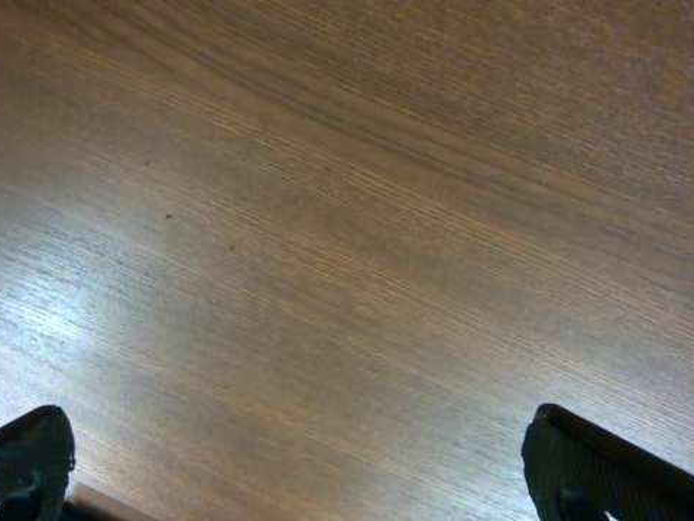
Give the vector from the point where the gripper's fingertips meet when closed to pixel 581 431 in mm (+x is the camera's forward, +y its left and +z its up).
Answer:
(-13, -48, 5)

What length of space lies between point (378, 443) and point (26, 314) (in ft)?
0.800

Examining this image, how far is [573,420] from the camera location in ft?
0.281

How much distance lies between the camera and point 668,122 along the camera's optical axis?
231 mm

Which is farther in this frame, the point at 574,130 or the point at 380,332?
the point at 380,332

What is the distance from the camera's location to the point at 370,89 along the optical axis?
0.237 meters

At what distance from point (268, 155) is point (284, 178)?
0.015 metres

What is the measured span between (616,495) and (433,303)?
0.635ft

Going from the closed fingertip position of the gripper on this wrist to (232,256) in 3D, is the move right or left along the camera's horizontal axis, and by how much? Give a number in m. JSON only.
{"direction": "left", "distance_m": 0.058}

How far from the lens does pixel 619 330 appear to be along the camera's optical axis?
261mm

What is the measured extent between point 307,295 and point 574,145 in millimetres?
158

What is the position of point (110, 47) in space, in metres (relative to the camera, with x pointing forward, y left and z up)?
(0.242, 0.127, 0.115)

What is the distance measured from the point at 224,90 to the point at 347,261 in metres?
0.113

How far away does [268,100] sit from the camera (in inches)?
9.56

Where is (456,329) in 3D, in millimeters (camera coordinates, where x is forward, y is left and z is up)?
(269, -60, -38)

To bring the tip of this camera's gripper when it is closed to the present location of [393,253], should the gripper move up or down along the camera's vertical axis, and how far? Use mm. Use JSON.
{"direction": "up", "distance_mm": 38}

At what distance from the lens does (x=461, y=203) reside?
0.817ft

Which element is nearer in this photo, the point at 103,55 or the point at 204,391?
the point at 103,55

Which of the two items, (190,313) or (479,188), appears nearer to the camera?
(479,188)

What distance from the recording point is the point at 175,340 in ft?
0.943

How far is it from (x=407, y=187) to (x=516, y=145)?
0.057 metres

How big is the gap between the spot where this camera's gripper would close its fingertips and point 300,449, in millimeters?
226

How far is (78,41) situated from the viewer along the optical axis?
0.242 m

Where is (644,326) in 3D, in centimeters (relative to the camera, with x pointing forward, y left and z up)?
(25.9, -15.5, -3.5)

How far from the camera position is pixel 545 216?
0.811ft
